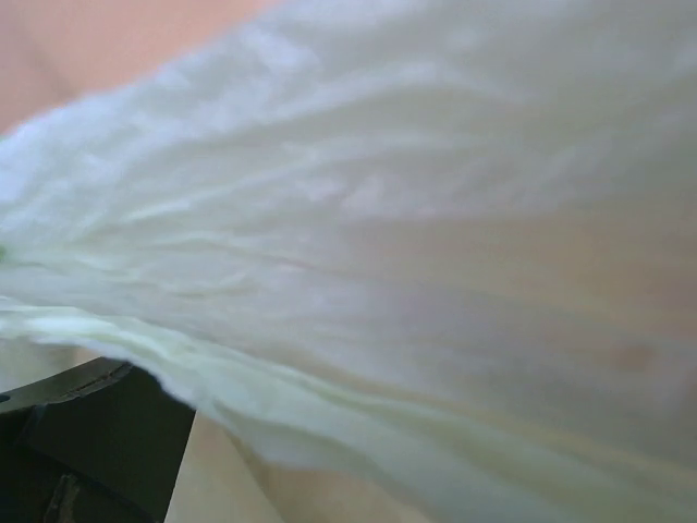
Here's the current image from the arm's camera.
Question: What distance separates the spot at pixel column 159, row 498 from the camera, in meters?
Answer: It's roughly 0.110 m from the lens.

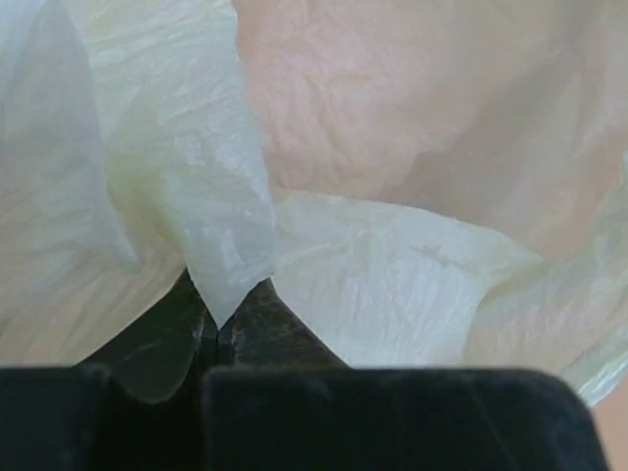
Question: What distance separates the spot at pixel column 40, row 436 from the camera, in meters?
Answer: It's roughly 0.035 m from the lens.

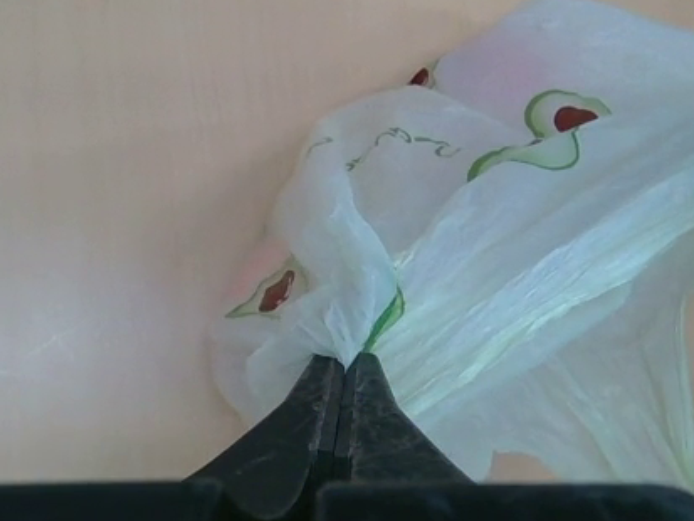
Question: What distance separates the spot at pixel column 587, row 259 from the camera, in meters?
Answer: It's roughly 0.186 m from the lens.

